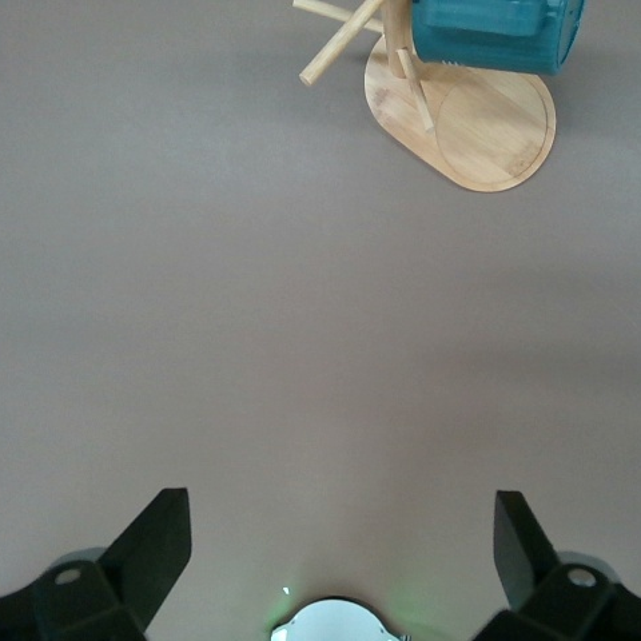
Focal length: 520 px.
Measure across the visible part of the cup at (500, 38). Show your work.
Physical size ≈ 10.9 cm
Endpoints: (413, 38), (574, 38)
Apparent size = 574 - 413 = 161 px
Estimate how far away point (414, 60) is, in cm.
54.6
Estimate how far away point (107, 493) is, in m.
0.706
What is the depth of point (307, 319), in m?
0.631
